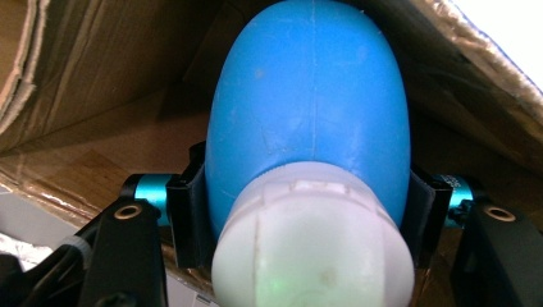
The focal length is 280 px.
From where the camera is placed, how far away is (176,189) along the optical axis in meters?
0.075

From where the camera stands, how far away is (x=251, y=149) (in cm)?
7.3

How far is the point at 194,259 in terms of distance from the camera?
80 mm

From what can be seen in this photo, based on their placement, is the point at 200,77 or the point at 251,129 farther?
the point at 200,77

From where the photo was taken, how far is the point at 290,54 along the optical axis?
0.250ft

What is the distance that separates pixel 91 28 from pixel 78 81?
19 millimetres

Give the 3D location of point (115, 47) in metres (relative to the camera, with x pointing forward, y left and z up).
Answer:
(0.098, 0.055, 0.038)

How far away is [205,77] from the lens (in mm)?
225

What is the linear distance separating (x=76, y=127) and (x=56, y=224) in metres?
1.411

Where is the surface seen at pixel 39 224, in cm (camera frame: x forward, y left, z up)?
(119.1, 100.5, -30.7)

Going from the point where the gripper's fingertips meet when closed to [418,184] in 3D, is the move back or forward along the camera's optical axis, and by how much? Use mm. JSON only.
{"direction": "back", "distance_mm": 32}

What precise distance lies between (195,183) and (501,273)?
0.236 ft

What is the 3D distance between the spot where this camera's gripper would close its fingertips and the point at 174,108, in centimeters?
10.0

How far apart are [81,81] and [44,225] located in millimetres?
1475

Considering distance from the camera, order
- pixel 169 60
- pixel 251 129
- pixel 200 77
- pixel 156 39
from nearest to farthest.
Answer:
pixel 251 129
pixel 156 39
pixel 169 60
pixel 200 77

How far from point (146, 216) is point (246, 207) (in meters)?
0.026

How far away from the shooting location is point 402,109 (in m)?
0.081

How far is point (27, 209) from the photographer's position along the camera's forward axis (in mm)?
1167

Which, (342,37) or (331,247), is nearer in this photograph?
(331,247)

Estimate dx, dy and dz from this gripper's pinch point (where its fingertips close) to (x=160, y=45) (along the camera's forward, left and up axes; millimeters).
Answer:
(25, 65, 62)

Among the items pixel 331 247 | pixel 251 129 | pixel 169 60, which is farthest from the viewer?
pixel 169 60

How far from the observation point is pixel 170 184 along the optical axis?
76 mm

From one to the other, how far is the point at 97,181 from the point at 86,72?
1.44 inches

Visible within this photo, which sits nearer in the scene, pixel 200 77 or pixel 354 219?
pixel 354 219

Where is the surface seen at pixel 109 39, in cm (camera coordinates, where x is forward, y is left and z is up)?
(9.1, 5.4, 3.8)

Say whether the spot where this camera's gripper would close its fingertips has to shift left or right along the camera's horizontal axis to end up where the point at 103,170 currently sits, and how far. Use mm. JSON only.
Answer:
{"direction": "left", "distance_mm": 62}

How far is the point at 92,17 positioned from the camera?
0.250 feet
